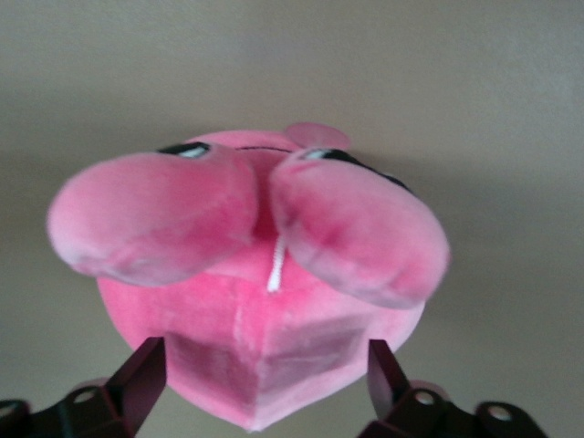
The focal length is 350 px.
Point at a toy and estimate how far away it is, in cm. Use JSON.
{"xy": [256, 248], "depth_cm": 14.1}
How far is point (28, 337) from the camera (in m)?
0.313
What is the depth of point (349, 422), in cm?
33.3
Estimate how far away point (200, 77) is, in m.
0.232
